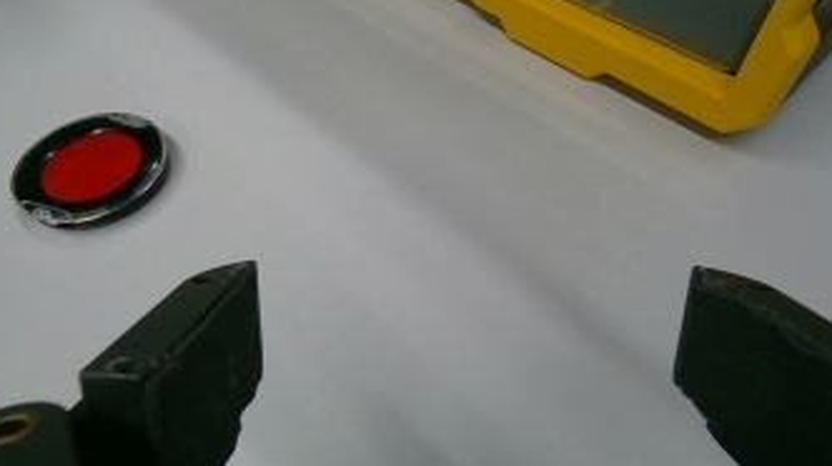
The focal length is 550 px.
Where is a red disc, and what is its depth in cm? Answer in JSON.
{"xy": [93, 166], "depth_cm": 22.9}
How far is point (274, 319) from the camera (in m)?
0.192
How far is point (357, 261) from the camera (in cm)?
20.4
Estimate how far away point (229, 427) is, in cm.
8.3
